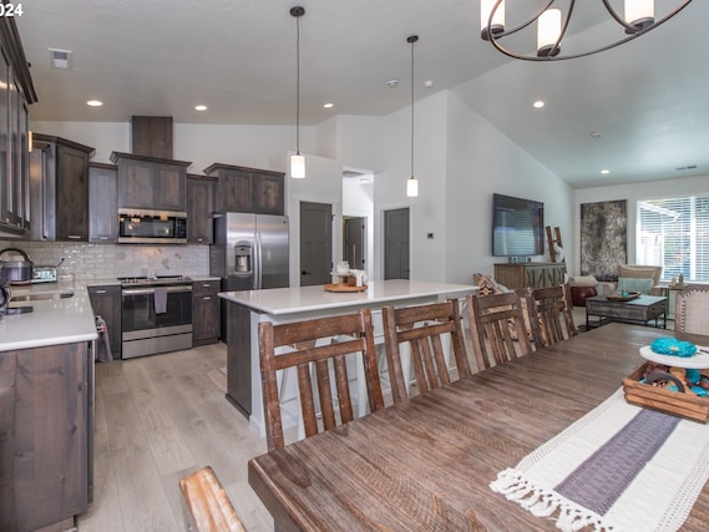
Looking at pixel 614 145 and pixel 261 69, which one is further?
pixel 614 145

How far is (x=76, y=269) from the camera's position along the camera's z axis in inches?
184

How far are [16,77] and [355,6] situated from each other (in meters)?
2.37

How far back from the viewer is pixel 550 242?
7.95m

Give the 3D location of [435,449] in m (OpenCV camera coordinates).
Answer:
(0.20, 0.45, 0.93)

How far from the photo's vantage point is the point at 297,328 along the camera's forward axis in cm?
118

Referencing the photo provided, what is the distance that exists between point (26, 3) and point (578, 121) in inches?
261

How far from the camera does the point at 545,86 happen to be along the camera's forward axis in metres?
5.15

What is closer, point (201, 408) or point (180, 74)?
point (201, 408)

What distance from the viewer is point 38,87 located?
150 inches

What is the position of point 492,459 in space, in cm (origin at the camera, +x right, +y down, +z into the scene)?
(33, 46, 88)

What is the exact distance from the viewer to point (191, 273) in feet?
17.5

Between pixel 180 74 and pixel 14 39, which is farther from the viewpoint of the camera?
pixel 180 74

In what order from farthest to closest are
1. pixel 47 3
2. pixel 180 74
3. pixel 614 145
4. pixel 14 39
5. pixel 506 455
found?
pixel 614 145, pixel 180 74, pixel 47 3, pixel 14 39, pixel 506 455

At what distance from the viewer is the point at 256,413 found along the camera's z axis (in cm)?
263

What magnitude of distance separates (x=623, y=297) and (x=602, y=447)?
503 cm

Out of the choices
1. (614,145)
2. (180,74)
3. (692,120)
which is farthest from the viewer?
(614,145)

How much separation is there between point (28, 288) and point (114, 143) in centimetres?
225

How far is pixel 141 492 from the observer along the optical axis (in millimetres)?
2011

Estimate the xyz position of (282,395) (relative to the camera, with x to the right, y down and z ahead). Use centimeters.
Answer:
(-51, 92, 267)

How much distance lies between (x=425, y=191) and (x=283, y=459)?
5335mm

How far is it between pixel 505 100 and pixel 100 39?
16.6 feet

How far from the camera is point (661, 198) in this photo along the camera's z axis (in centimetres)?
778
